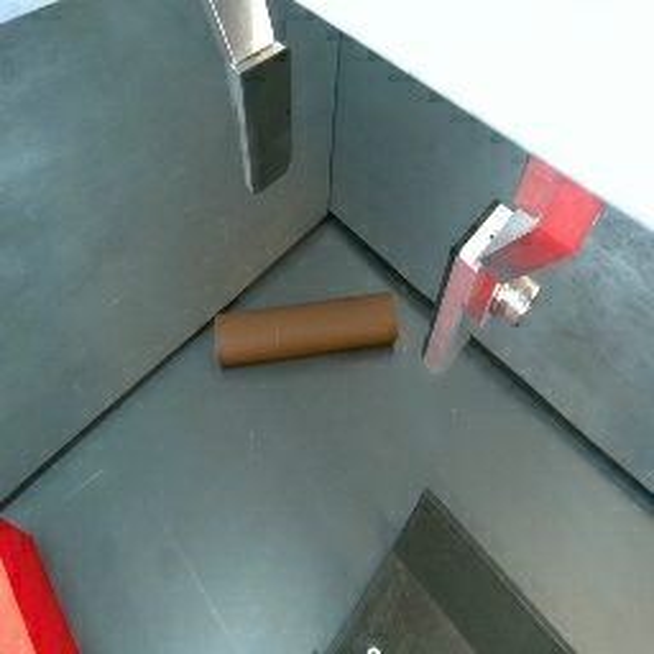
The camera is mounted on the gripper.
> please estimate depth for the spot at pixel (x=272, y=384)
33.0 cm
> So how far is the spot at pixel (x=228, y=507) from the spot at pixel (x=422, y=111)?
30.2 cm
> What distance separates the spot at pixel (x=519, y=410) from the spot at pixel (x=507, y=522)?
7.2 cm
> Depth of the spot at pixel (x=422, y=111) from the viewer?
36.4 cm
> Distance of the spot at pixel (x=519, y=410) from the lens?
31.6 cm
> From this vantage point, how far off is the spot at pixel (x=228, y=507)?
28.4 cm
